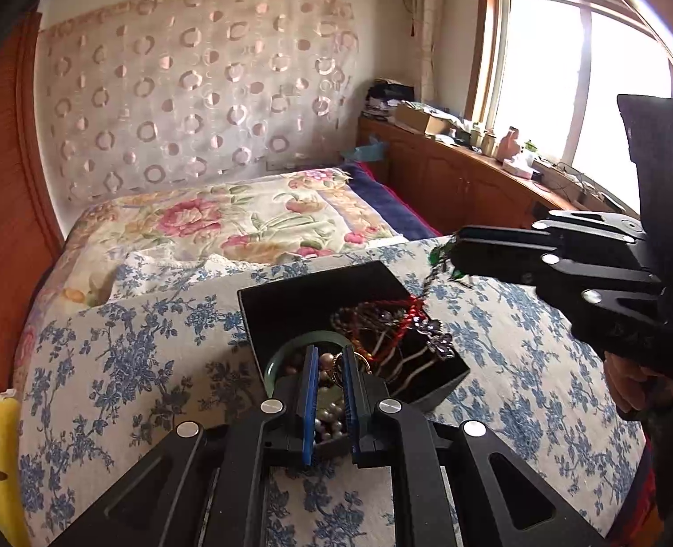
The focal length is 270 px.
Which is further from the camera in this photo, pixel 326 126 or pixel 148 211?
pixel 326 126

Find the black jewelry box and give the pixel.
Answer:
(437, 386)

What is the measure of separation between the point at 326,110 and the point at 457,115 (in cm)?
97.9

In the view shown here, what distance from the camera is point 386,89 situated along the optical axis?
5.566 ft

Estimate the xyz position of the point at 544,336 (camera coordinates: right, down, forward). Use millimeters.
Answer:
(262, 75, 264)

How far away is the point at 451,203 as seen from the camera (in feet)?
4.76

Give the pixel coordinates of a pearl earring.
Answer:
(329, 363)

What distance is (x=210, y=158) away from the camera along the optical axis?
1681 millimetres

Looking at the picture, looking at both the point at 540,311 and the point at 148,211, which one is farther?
the point at 148,211

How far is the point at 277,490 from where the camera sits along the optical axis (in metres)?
0.14

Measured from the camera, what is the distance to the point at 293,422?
0.243 feet

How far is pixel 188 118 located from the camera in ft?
4.66

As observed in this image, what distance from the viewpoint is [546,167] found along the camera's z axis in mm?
1139

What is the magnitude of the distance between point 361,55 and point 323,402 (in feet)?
7.60

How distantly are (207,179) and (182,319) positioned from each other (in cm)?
187.6

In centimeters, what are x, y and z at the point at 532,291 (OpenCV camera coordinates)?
(29.2, 2.4, 33.1)

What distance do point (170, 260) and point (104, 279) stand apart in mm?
233

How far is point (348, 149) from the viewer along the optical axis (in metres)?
2.11

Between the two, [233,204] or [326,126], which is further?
[326,126]
